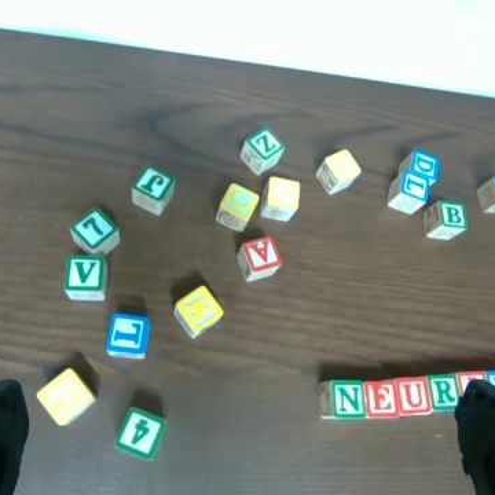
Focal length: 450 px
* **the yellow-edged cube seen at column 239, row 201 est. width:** 30 mm
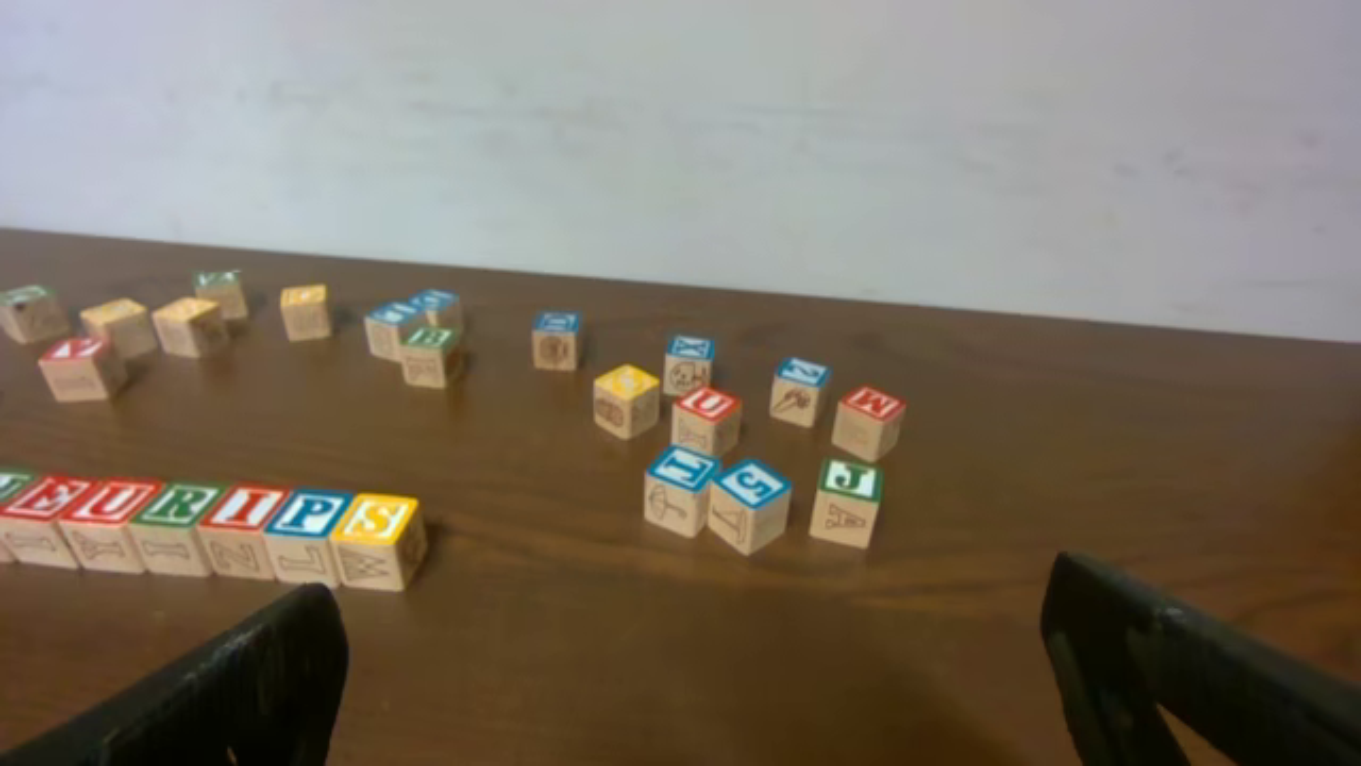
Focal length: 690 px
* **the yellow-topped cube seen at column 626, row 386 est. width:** 39 mm
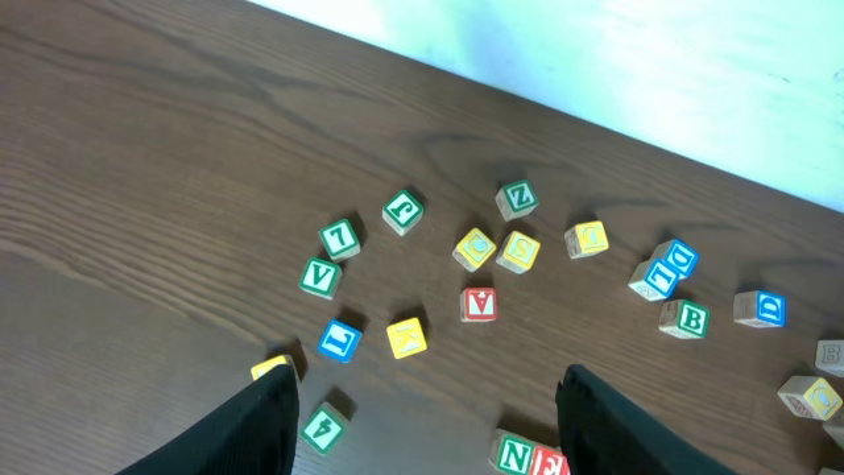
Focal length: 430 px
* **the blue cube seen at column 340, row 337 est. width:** 32 mm
